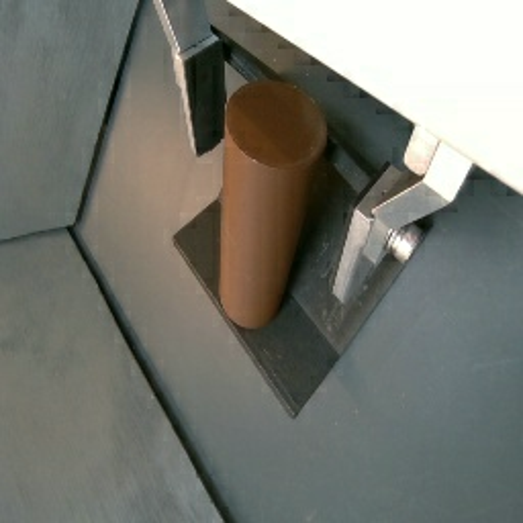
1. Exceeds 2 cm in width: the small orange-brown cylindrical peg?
yes
